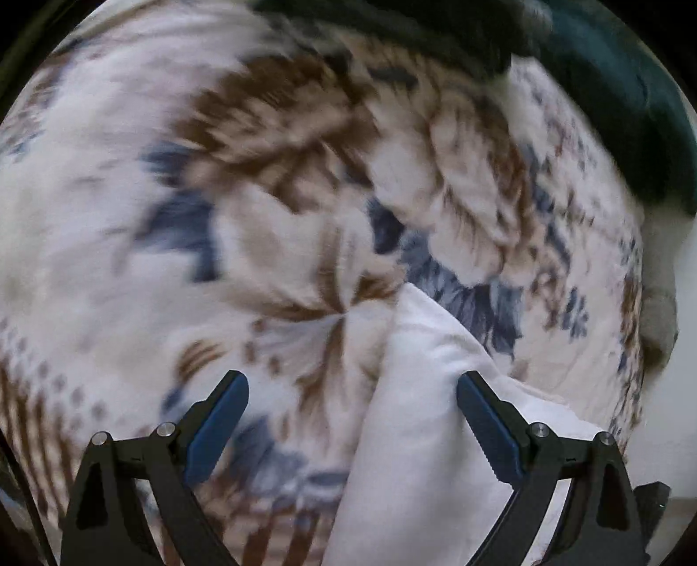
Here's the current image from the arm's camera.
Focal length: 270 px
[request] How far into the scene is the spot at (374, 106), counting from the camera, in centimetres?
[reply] It's roughly 16.4cm from the lens.
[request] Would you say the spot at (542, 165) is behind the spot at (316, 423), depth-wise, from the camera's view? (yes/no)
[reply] yes
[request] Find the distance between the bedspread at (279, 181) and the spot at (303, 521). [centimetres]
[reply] 20.6cm or so.
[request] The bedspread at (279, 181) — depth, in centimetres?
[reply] The depth is 14.1cm.
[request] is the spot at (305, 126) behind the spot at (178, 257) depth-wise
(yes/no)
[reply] yes
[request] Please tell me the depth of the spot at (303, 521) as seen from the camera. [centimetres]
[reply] Maybe 11.5cm.
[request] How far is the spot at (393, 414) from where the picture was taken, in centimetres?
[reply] It's about 12.8cm away.
